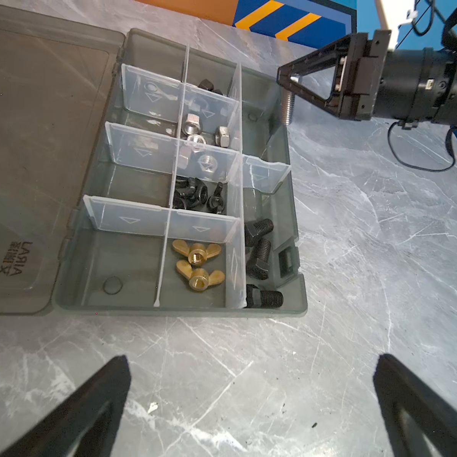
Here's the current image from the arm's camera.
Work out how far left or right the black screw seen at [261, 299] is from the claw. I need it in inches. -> I'd say 0.4 in to the right.
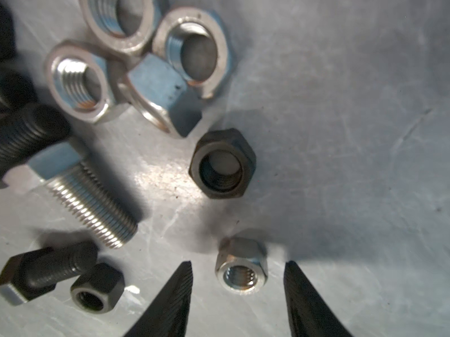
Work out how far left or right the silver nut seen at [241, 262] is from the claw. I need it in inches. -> I'd say 0.1 in to the right.
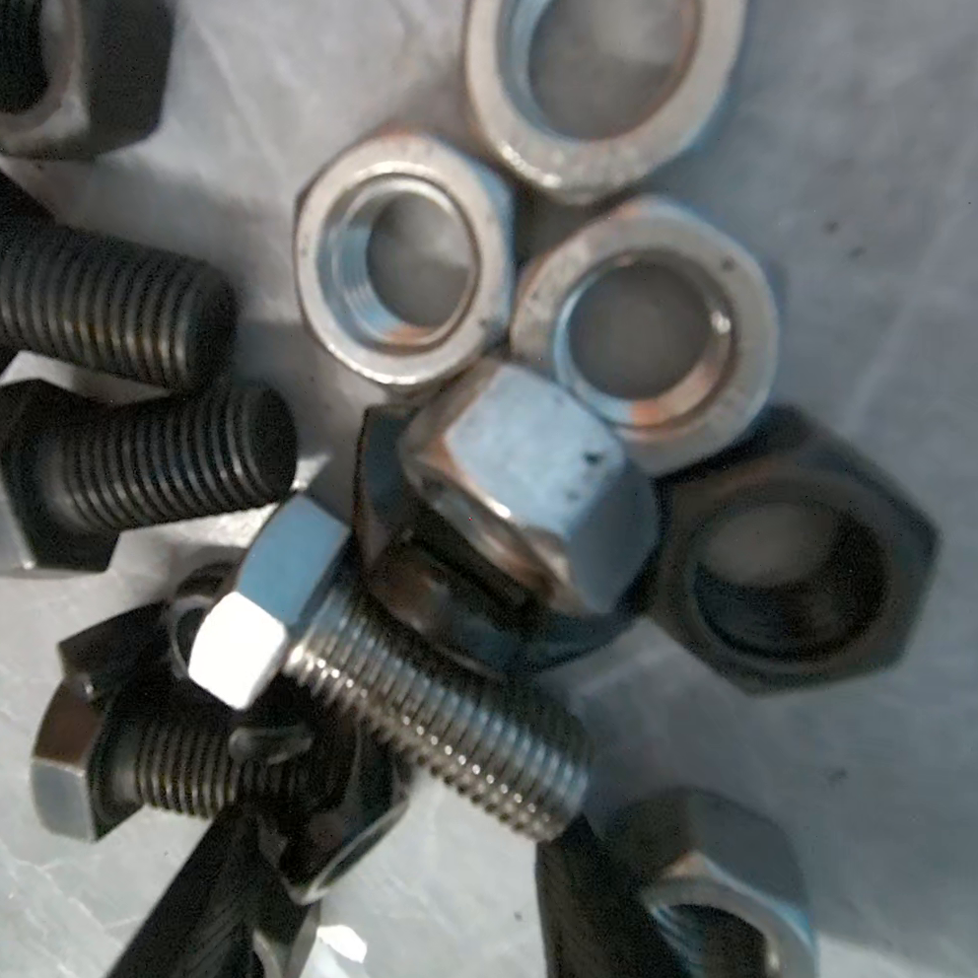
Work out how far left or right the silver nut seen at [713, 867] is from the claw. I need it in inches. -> I'd say 1.5 in to the right.
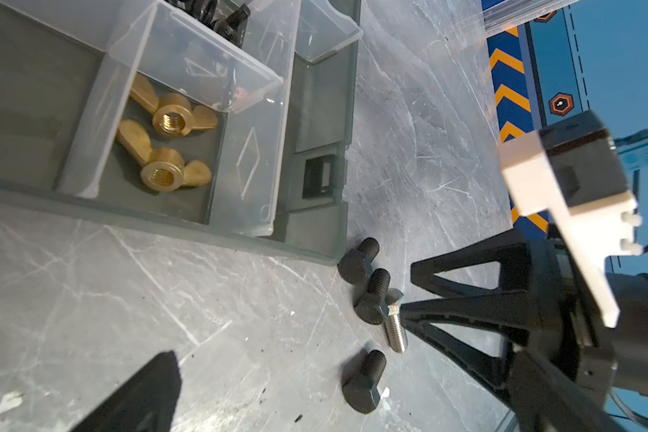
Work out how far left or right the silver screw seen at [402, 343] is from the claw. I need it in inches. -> I'd say 2.0 in to the right.
